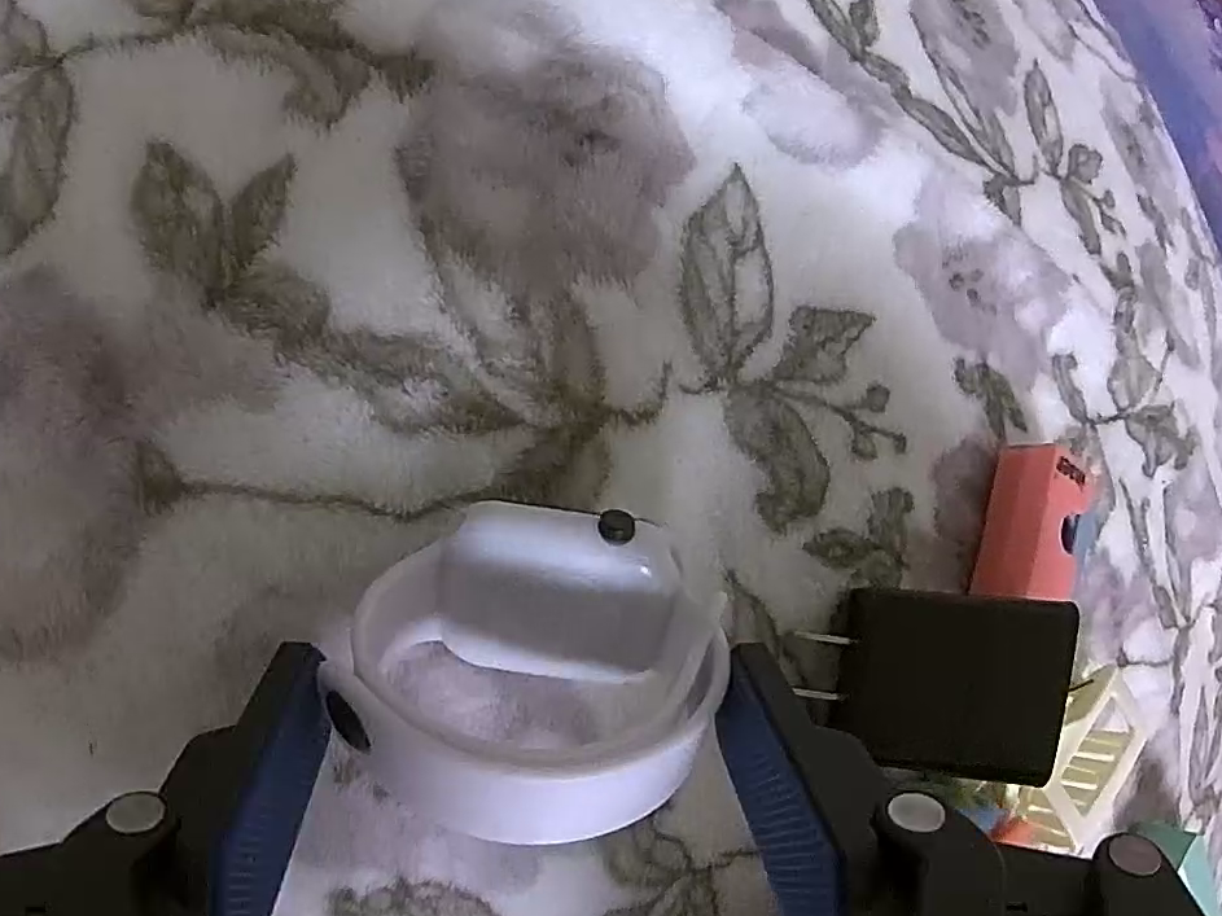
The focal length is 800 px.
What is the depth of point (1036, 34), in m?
0.237
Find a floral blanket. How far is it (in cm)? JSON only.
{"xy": [262, 149], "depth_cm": 13.3}
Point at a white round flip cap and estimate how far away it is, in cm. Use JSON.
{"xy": [547, 778], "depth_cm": 9.8}
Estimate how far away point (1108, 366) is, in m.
0.215
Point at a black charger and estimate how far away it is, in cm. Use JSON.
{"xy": [962, 680], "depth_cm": 14.3}
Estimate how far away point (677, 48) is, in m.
0.161
